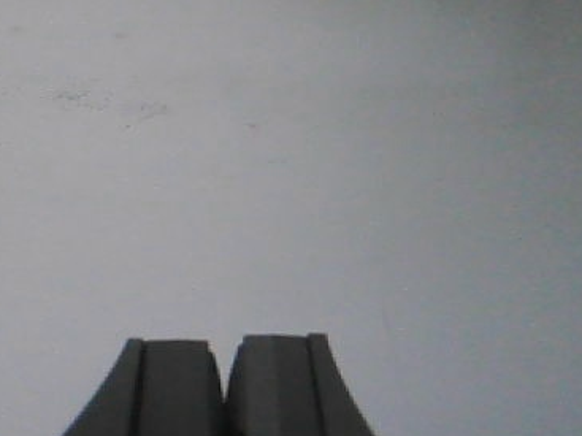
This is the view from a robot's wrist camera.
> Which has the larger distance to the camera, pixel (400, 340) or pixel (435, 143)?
pixel (435, 143)
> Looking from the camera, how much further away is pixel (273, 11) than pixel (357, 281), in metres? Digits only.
1.29
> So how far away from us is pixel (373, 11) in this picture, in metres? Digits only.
2.89
